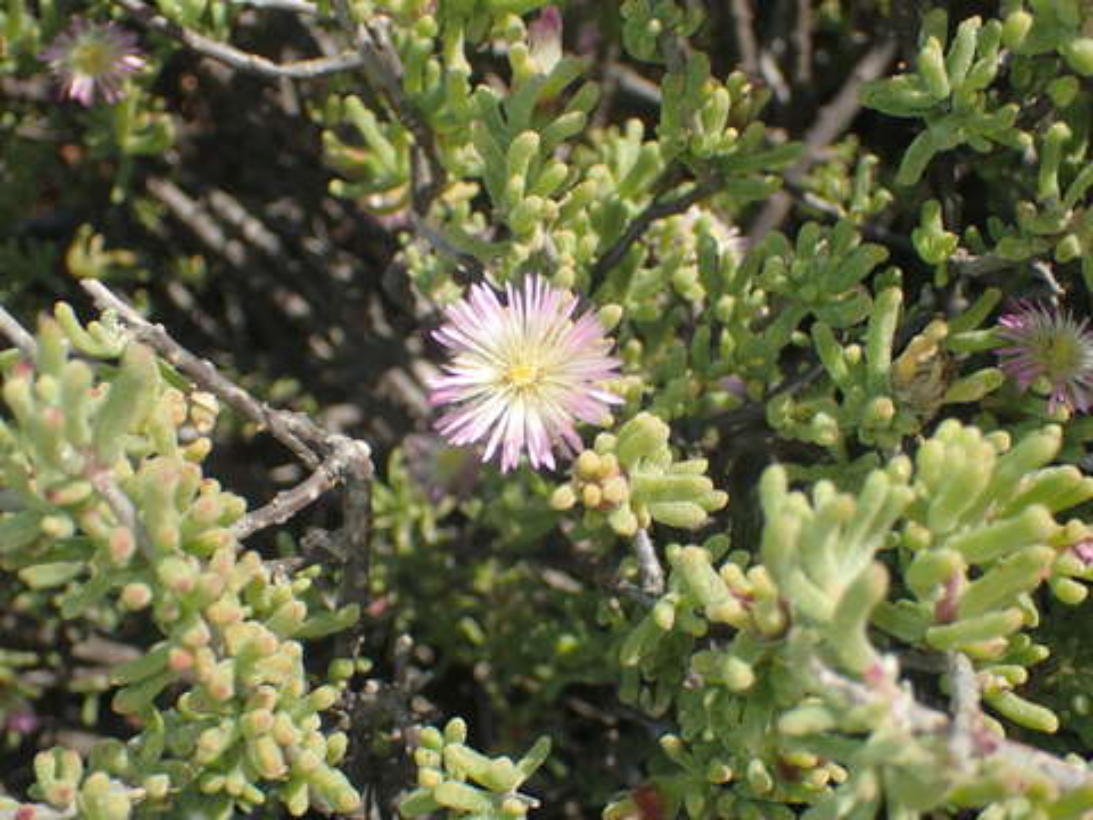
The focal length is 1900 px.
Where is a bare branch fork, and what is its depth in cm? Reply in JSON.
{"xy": [276, 422], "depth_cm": 22.6}
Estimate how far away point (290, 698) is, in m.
0.212
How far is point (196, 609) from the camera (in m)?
0.197
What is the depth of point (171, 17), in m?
0.264
